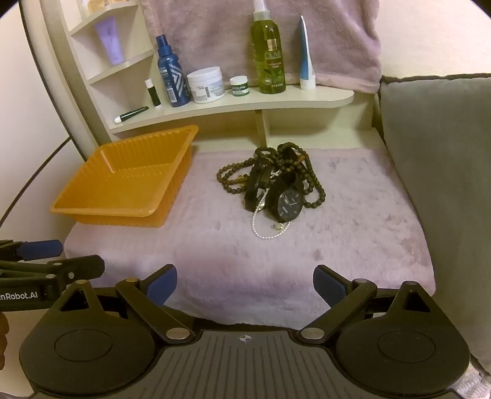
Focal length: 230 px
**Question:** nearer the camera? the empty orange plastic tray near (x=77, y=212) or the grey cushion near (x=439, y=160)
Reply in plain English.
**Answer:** Weighing the empty orange plastic tray near (x=77, y=212) against the grey cushion near (x=439, y=160) for camera distance, the nearer is the grey cushion.

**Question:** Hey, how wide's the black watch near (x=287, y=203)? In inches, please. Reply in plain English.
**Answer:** Measured across, the black watch near (x=287, y=203) comes to 2.5 inches.

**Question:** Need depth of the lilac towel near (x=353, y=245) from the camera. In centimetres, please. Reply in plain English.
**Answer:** The camera is separated from the lilac towel near (x=353, y=245) by 26.6 centimetres.

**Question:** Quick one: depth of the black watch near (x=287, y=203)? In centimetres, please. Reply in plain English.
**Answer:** The black watch near (x=287, y=203) is at a depth of 29.5 centimetres.

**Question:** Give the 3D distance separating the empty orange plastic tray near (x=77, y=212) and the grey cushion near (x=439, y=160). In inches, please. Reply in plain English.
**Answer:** Measured point to point, the empty orange plastic tray near (x=77, y=212) and the grey cushion near (x=439, y=160) are 21.6 inches apart.

